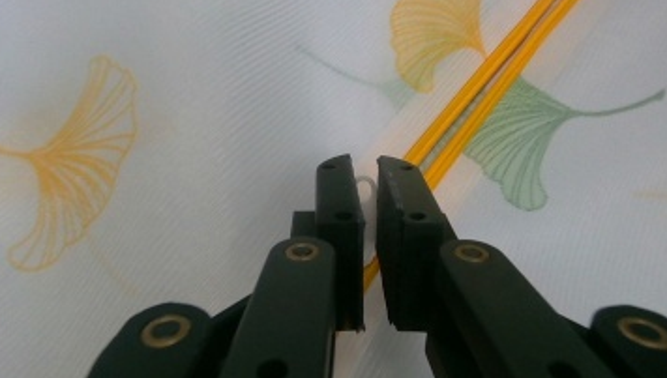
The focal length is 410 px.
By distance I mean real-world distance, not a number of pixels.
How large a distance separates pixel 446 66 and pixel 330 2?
0.043 metres

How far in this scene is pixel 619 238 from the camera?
118mm

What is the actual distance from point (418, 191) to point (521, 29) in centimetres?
8.8

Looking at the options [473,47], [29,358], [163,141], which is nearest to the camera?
[29,358]

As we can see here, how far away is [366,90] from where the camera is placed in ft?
0.405

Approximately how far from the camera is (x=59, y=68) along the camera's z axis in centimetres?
11.6

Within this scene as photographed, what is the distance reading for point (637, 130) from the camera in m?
0.131

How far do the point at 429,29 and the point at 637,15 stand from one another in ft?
0.259

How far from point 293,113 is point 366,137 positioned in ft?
0.073

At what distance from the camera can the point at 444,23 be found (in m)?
0.135

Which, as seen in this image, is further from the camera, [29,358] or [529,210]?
[529,210]

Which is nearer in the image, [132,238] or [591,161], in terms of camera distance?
[132,238]

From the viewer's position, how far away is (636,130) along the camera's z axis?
13.1 centimetres

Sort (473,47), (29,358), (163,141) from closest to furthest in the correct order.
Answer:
(29,358) → (163,141) → (473,47)

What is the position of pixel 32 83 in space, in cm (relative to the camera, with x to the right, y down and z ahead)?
(-8.3, -2.9, 11.4)

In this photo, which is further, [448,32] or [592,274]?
[448,32]

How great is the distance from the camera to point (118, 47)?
120mm

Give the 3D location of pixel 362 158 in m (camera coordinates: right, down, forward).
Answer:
(0.008, -0.009, 0.116)

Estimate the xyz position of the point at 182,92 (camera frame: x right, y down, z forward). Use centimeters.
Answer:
(-4.3, -2.7, 11.7)

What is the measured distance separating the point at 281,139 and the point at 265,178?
13mm

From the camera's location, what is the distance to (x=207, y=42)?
0.405 ft

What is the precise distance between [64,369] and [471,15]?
0.153 metres

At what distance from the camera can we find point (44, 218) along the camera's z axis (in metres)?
0.102
